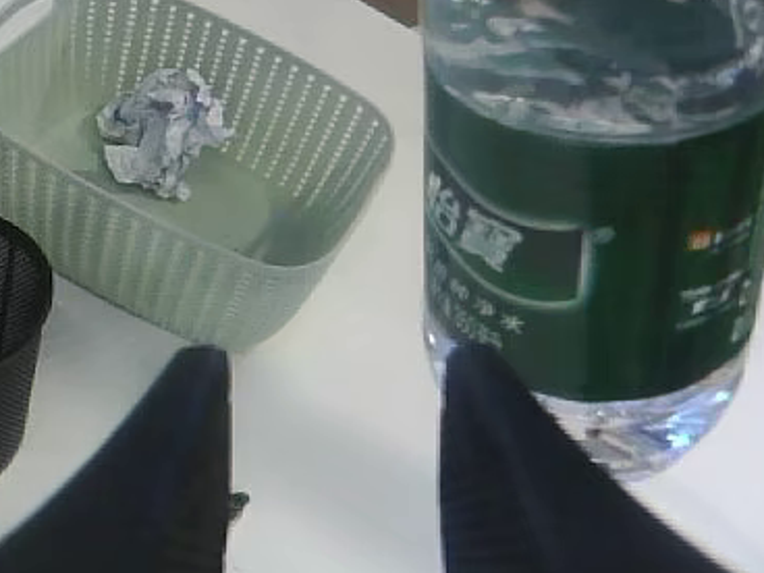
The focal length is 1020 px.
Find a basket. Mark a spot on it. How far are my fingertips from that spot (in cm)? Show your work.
Where the fingertips would meet: pixel (338, 419), depth ≈ 12.0 cm
Basket: pixel (219, 266), depth ≈ 47.4 cm
Ahead = object depth - fingertip depth = 47.4 - 12.0 = 35.4 cm
Right of the fingertips ≈ -4.9 cm
Down from the fingertips ≈ 2.2 cm
Distance = √(ahead² + right² + down²) = √(35.4² + (-4.9)² + 2.2²) = 35.8 cm
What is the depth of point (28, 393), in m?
0.44
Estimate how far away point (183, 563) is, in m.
0.09
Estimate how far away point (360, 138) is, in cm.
58.3
